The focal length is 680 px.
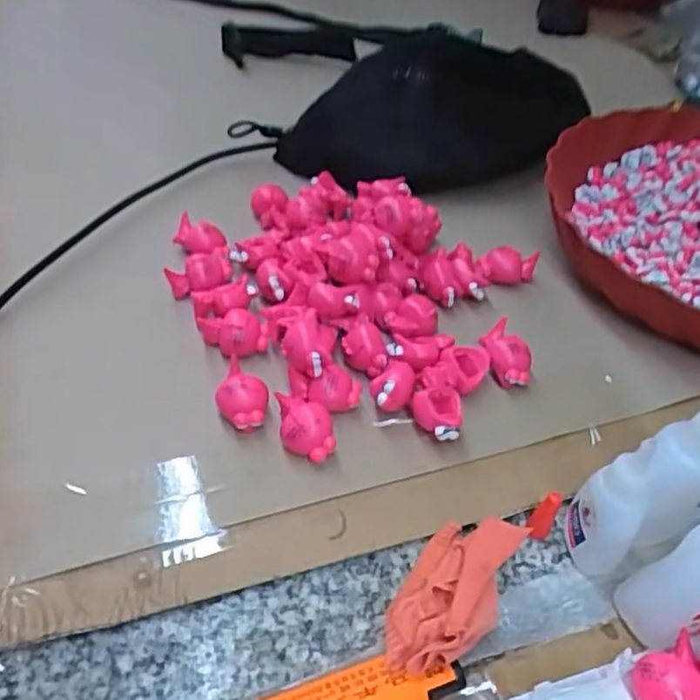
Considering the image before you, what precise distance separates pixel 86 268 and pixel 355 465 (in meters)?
0.212

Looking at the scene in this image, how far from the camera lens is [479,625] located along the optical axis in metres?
0.273

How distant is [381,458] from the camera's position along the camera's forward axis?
340 millimetres

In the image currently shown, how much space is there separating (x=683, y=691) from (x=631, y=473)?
8.2cm

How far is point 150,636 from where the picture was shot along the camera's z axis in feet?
0.916

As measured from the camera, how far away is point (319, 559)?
0.994 feet

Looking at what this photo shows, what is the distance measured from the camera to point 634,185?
504 millimetres

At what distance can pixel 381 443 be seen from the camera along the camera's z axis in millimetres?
346

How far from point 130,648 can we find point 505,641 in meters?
0.153

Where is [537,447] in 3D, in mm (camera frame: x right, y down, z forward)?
(96, 50, 351)

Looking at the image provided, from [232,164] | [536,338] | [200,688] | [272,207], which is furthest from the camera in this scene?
[232,164]

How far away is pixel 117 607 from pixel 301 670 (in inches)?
3.11

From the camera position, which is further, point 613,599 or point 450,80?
point 450,80

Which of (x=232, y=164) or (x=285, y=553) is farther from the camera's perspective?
(x=232, y=164)

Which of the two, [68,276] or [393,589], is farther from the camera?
[68,276]

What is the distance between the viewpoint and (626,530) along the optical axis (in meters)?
0.291

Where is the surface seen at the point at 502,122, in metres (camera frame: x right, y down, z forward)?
(0.109, -0.162, 0.488)

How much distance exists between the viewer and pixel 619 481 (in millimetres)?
282

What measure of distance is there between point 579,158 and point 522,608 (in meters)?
0.332

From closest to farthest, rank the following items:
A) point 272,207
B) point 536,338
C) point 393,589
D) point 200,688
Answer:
1. point 200,688
2. point 393,589
3. point 536,338
4. point 272,207

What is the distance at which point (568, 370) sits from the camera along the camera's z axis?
15.23 inches

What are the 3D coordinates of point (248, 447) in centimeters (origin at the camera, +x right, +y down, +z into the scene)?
(-5.1, 4.9, 34.3)

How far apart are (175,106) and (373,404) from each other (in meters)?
0.590
